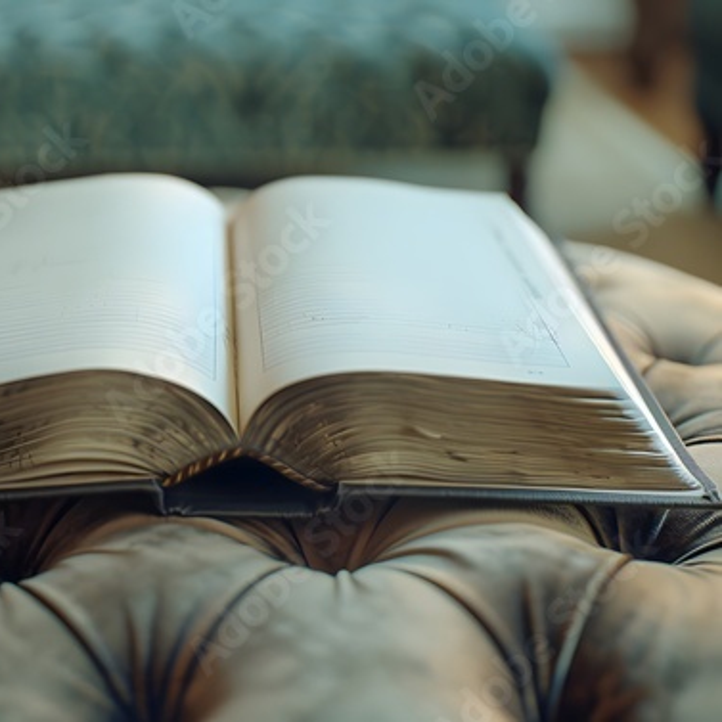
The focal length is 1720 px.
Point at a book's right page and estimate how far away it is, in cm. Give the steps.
Pixel: (412, 295)
Opposite edges: (236, 261), (615, 353)
Size in pixels = √((615 - 236)² + (353 - 261)²) = 390 px
Actual size ≈ 21.7 cm
Depth = focal length × actual size / size in pixels = 1720 × 21.7 / 390 = 95.7 cm
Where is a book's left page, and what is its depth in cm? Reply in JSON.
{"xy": [64, 290], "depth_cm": 94.1}
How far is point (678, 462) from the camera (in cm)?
85.1
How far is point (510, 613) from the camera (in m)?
0.794
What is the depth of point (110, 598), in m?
0.800
